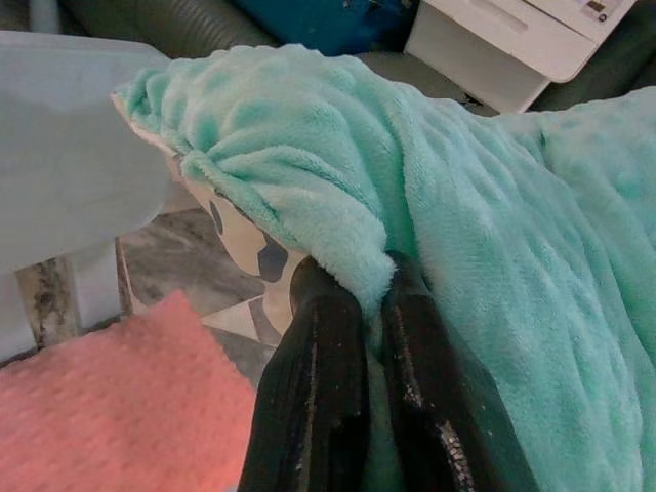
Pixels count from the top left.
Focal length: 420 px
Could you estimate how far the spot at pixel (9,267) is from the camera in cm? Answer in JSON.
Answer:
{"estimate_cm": 32.6}
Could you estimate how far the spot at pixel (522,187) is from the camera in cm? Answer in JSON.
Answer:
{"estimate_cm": 13.9}
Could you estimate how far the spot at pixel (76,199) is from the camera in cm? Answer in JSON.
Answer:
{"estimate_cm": 34.0}
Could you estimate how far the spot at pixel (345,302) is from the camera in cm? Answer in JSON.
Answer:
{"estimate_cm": 7.5}
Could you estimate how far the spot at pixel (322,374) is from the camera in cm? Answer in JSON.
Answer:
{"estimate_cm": 6.2}
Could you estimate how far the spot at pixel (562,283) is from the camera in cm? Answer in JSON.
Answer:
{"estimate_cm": 11.4}
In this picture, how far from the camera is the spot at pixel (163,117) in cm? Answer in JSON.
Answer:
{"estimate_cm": 13.1}
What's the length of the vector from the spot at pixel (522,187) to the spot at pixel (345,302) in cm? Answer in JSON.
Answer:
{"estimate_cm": 9.3}
